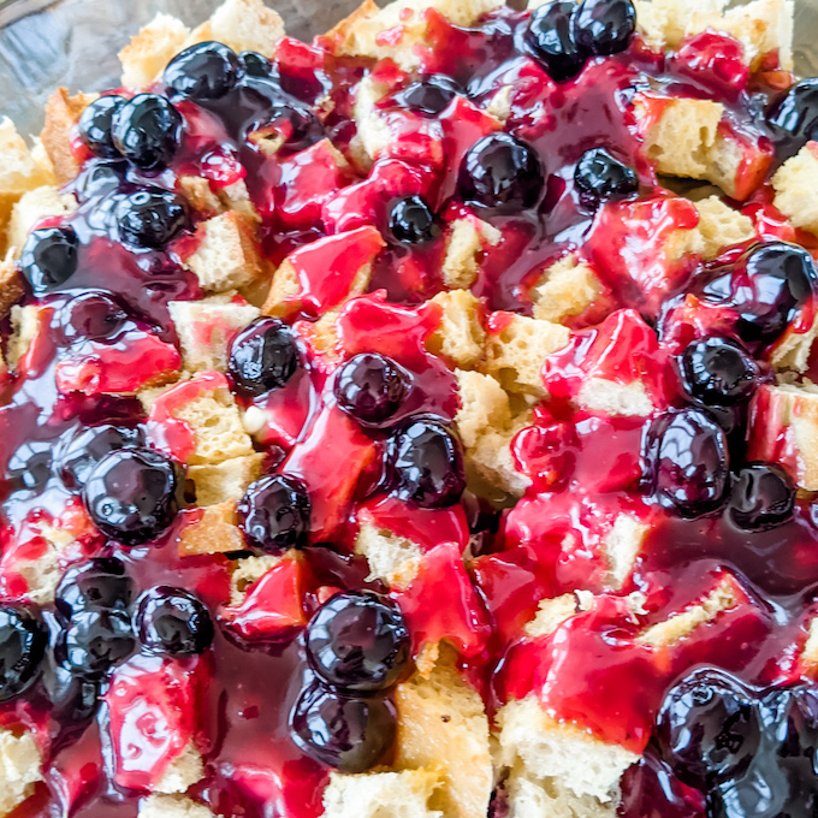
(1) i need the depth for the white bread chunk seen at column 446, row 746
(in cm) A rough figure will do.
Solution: I'd say 26 cm.
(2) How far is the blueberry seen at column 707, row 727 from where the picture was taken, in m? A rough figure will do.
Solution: Its depth is about 0.25 m.
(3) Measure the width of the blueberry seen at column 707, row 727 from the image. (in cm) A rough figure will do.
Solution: Around 2 cm across.
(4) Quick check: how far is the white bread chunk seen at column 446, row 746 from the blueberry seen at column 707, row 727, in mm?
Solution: About 47 mm apart.
